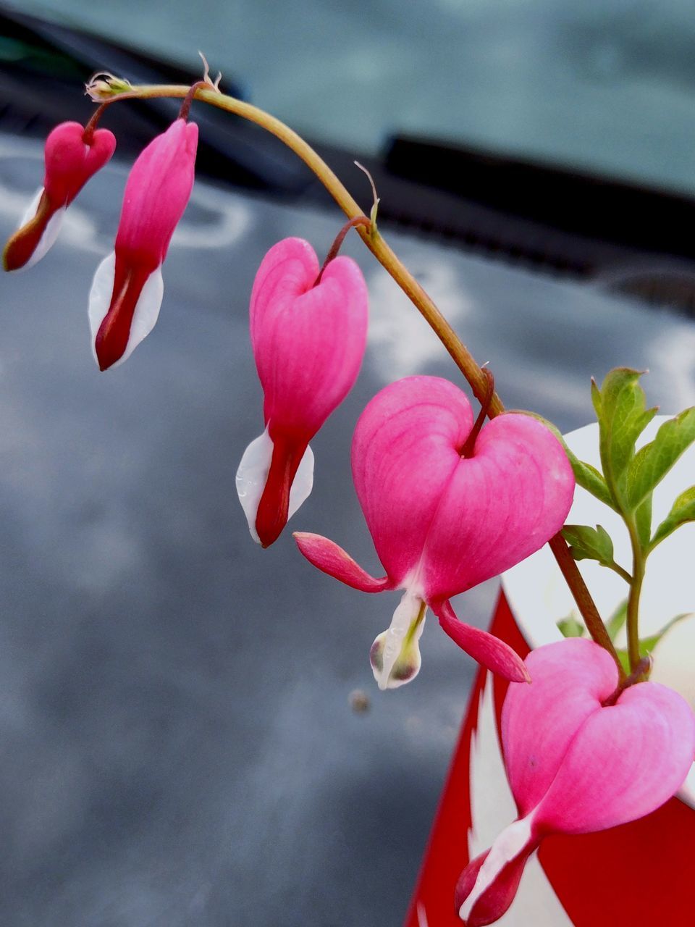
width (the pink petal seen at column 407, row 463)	0.011 m
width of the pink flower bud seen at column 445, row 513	0.027 m
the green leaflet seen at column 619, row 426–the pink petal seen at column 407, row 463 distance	0.033 m
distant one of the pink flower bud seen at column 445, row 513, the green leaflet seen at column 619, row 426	the green leaflet
